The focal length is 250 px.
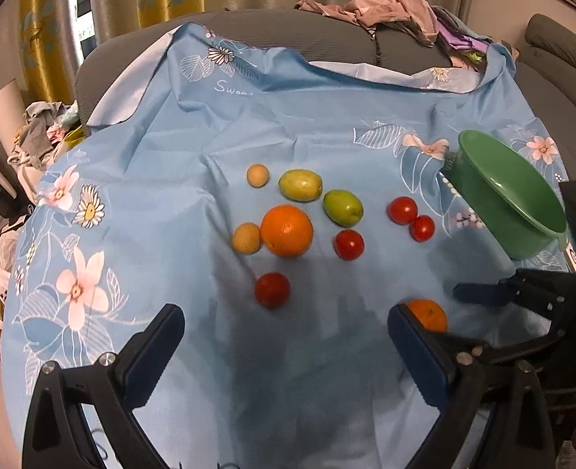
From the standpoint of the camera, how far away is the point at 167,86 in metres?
0.39

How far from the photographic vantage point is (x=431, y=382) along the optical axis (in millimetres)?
63

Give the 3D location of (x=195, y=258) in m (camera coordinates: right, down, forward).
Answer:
(-0.075, 0.019, 0.191)

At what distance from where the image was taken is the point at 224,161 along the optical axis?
274 mm

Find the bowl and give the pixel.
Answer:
[506, 198]

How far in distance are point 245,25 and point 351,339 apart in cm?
59.8

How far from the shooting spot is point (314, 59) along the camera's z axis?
462mm

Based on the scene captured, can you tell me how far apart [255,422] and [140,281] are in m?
0.15

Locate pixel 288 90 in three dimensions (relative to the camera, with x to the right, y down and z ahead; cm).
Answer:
(-0.1, -31.4, 47.5)

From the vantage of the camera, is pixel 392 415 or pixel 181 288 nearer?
pixel 392 415

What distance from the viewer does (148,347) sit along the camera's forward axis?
73mm

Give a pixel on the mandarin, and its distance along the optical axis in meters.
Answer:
[428, 315], 0.153 meters

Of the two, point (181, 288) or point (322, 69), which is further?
point (322, 69)

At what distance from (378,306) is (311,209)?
12.0 centimetres

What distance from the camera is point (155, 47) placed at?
341 millimetres

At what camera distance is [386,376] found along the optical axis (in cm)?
14.8

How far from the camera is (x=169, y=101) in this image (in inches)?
15.27

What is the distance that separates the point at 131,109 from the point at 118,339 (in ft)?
1.58

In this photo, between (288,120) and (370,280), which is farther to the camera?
(288,120)
